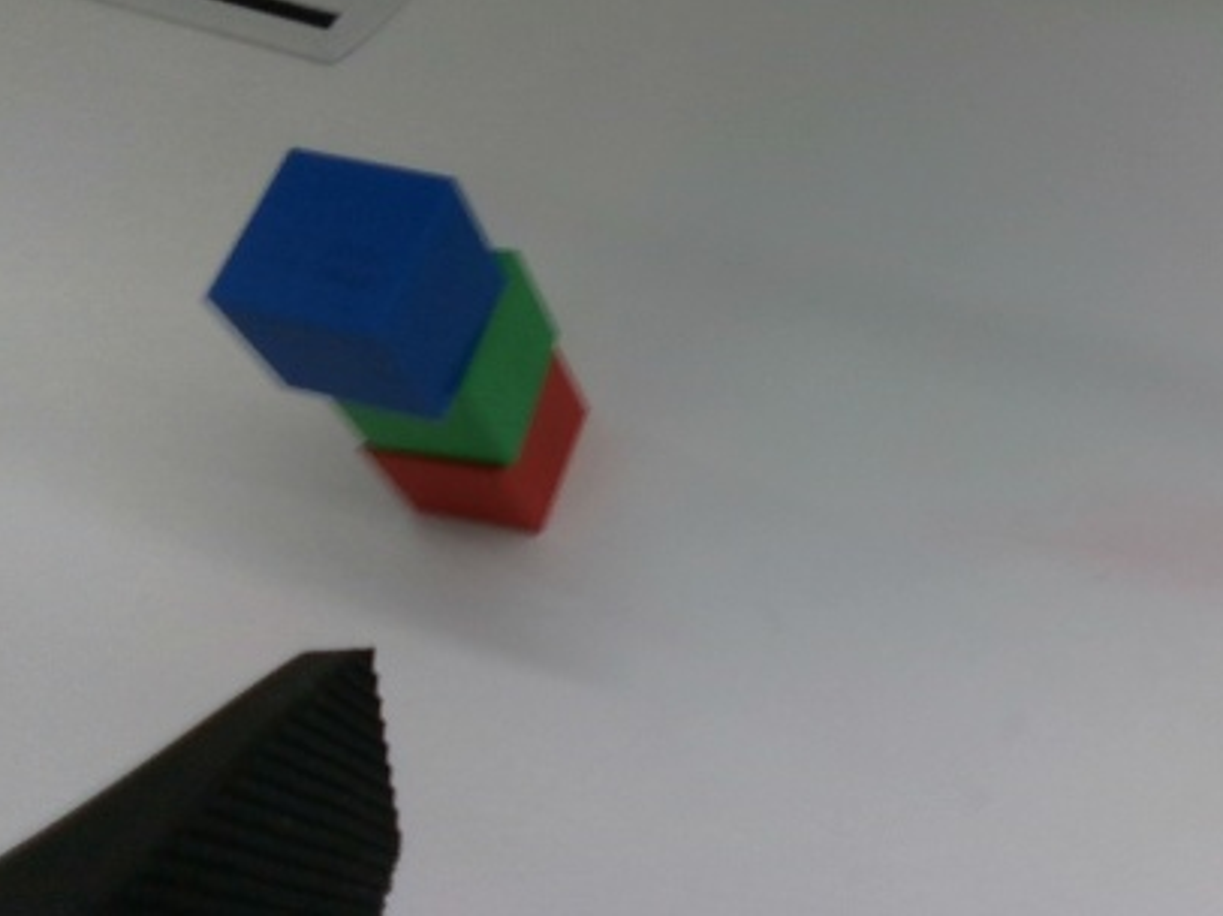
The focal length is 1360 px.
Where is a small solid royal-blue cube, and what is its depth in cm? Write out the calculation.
Location: (359, 284)
Edges: (247, 224), (477, 331)
Span in pixels = √((477 − 247)² + (331 − 224)²) = 254 px
Real span ≈ 6.8 cm
Depth = focal length × real span / span in pixels = 1360 × 6.8 / 254 = 36.4 cm
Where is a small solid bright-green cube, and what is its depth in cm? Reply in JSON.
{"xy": [480, 435], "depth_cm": 41.8}
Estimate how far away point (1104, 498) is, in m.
0.456
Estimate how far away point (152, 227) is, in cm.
54.8
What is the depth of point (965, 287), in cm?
50.4
